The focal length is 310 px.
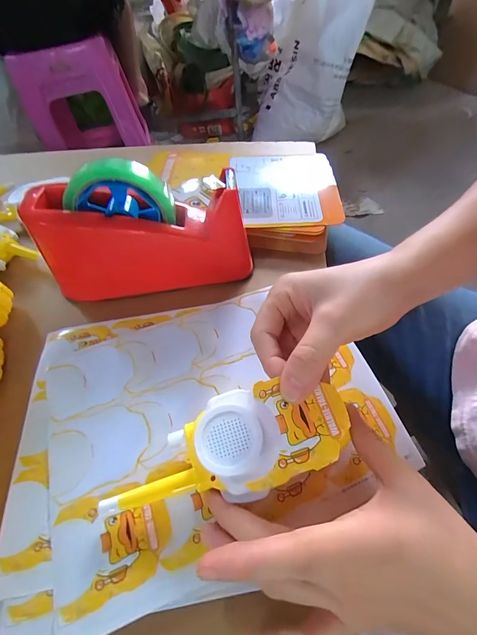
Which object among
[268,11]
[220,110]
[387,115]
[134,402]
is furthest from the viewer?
[387,115]

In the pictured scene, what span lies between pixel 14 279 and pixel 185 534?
0.326 m

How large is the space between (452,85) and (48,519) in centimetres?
206.6

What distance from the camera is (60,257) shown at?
0.285 metres

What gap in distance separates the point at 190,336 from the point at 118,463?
11.7cm

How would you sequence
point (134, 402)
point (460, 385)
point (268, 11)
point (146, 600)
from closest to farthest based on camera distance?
1. point (146, 600)
2. point (134, 402)
3. point (460, 385)
4. point (268, 11)

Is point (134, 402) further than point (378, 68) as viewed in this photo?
No

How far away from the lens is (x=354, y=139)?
53.65 inches

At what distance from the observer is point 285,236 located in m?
0.347

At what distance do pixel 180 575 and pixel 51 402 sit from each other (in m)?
0.161

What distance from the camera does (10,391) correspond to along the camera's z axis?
27.7cm

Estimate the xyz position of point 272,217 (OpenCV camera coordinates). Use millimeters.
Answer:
(39, -116, 356)

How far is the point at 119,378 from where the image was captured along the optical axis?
0.264 meters

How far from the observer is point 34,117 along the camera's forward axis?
3.167ft

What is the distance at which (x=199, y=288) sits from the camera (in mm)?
326

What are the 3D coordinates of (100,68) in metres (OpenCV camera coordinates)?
(-0.401, -0.724, 0.893)

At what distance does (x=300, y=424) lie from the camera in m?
0.181

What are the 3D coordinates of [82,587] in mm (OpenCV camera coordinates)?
(-93, 162, 185)

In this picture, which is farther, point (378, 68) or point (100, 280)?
point (378, 68)

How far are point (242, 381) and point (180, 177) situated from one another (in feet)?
0.994

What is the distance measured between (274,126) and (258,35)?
10.72 inches

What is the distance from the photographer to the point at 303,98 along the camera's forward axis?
1134 mm

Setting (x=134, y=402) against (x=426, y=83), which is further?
(x=426, y=83)
